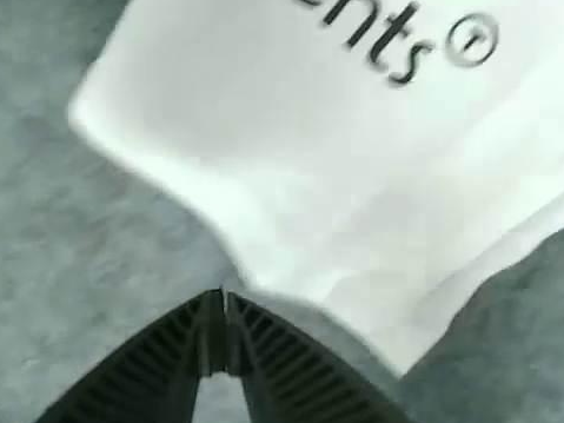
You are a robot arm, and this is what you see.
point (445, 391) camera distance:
20.4 cm
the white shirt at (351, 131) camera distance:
17.0 cm
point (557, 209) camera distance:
18.0 cm
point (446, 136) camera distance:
17.1 cm
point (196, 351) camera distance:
11.2 cm
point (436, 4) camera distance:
15.8 cm
